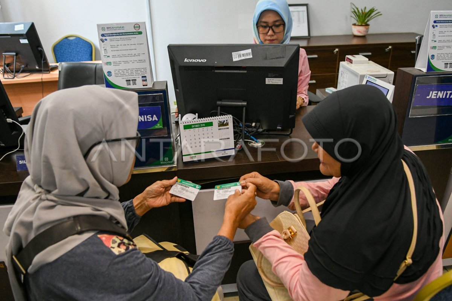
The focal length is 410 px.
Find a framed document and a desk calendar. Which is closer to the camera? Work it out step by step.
Framed document: at (300, 20), depth: about 333.6 cm
Desk calendar: at (206, 138), depth: about 137.4 cm
Compare the depths: 137.4 < 333.6
Answer: desk calendar
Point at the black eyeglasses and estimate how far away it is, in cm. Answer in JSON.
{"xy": [113, 140], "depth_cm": 98.4}
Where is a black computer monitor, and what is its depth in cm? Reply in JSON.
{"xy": [238, 81], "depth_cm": 147.2}
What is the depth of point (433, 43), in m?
1.442
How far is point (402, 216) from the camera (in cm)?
100.7
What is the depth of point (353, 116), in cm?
102.0
